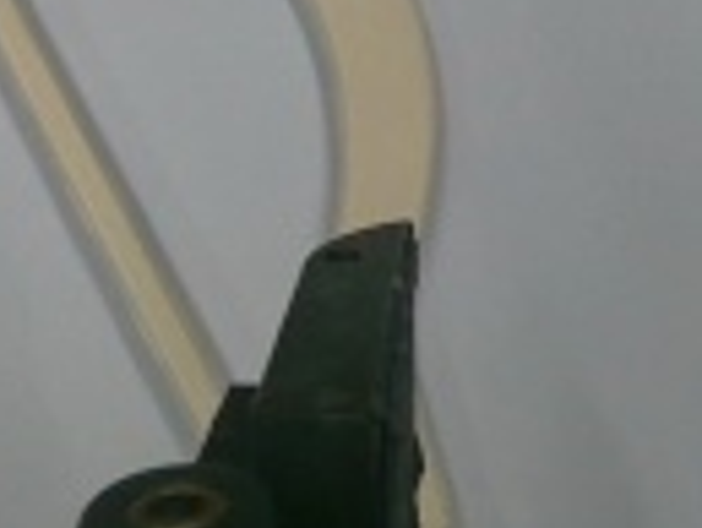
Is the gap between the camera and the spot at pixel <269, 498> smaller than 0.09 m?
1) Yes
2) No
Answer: 1
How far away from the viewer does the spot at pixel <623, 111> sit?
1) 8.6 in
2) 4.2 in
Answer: 1
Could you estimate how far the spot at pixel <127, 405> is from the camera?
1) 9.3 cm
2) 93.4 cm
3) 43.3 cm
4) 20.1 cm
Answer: 4
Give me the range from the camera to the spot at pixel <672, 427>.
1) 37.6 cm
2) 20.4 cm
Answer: 2
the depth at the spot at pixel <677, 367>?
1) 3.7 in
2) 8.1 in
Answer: 2
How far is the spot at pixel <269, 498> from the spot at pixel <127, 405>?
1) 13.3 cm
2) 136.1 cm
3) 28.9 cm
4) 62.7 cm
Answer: 1
